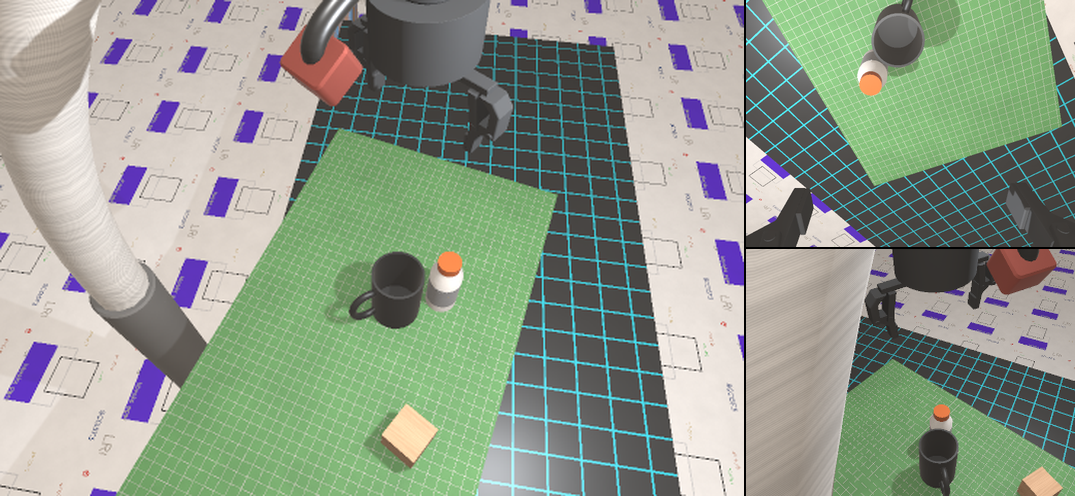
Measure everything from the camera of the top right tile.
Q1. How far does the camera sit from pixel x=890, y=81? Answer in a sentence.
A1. The distance from the camera to pixel x=890, y=81 is 47.2 cm.

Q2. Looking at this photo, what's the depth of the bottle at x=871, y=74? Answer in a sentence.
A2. Along the camera's viewing axis, the bottle at x=871, y=74 is 35.8 cm out.

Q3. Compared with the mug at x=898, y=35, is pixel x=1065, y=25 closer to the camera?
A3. nope

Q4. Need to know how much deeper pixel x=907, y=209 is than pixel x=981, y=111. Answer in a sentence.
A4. Relative to pixel x=981, y=111, pixel x=907, y=209 is further back by 11.7 cm.

